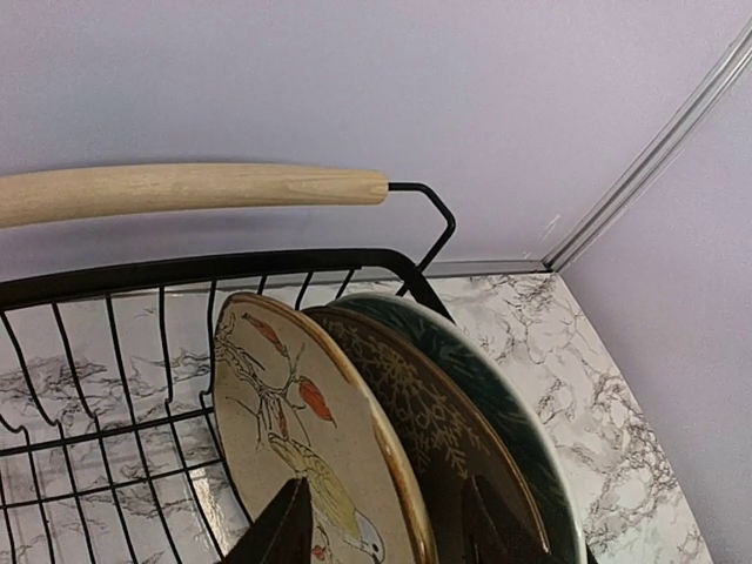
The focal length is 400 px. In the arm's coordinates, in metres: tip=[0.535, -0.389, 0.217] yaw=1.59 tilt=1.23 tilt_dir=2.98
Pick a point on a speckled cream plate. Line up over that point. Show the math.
Speckled cream plate: pixel (299, 414)
Where the gripper would land: (256, 552)
Offset right in the image ≈ -0.015 m, ignoring height (the point only appears right of the landing spot because of the viewpoint)
Offset up in the image ≈ 0.040 m
Image right, in the arm's axes = (cos(yaw), sin(yaw)) = (cos(1.59), sin(1.59)) = (-0.019, 1.000)
Image up, in the arm's axes = (-sin(yaw), cos(yaw)) = (-1.000, -0.019)
Move = offset right × image right + offset up × image up = -0.015 × (-0.019, 1.000) + 0.040 × (-1.000, -0.019) = (-0.040, -0.016) m
Goal = tip + move = (0.535, -0.389) + (-0.040, -0.016) = (0.495, -0.405) m
Distance to move = √((-0.040)² + (-0.016)²) = 0.043 m
Lined up before the move (within 0.02 m)? 0.043 ≥ 0.02, so no
